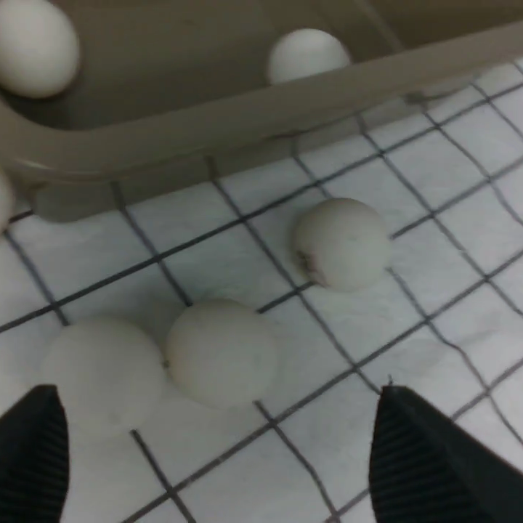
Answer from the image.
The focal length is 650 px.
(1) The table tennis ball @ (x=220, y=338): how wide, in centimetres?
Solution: about 4.0 centimetres
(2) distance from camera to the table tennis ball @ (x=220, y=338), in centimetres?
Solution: about 22.8 centimetres
